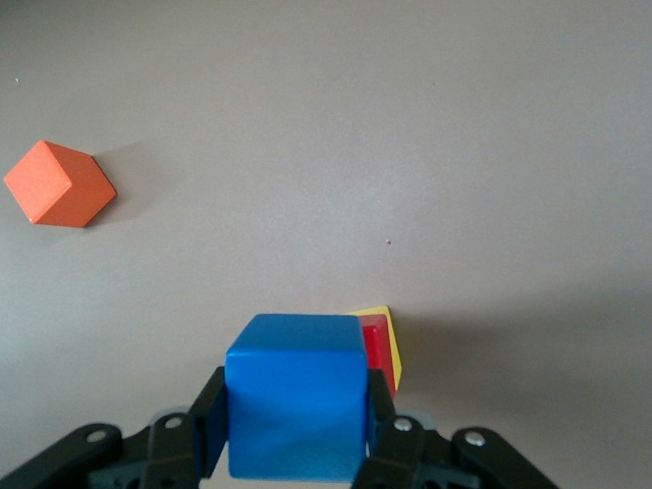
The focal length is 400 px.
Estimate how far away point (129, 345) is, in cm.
35.1
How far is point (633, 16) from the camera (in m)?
0.26
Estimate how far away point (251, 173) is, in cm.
32.7
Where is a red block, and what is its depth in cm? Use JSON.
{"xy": [374, 325], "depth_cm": 20.3}
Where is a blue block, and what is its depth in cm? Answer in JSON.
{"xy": [295, 369], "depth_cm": 13.7}
